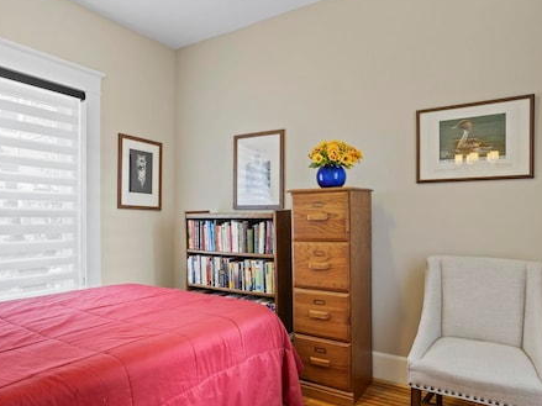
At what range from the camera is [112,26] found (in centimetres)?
332

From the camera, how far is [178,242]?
386cm

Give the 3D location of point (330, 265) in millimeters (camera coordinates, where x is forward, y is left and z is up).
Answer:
(2525, -366, -399)

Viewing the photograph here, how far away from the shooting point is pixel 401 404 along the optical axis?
248cm

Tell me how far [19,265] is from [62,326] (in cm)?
118

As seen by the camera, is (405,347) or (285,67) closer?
(405,347)

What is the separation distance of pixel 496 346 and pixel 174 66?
138 inches

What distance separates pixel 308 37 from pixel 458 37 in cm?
109

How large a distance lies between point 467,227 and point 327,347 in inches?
45.8

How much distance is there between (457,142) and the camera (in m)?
2.65

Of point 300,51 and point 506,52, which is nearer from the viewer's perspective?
point 506,52

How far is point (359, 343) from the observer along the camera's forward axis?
8.51 ft

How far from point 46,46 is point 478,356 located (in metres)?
3.36

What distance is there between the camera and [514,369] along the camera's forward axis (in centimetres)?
186

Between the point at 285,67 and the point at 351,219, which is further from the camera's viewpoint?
the point at 285,67

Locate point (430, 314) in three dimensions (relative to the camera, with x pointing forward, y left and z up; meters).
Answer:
(2.34, -0.91, -0.64)

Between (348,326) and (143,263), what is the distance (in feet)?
6.44

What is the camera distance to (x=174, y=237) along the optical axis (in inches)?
153

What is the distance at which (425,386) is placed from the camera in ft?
6.32

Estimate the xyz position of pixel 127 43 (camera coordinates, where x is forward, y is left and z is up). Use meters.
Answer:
(3.45, 1.27, 1.40)

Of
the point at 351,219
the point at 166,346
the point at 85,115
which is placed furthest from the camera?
the point at 85,115

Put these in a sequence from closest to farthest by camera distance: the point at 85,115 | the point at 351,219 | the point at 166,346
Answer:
the point at 166,346, the point at 351,219, the point at 85,115

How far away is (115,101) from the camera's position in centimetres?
331
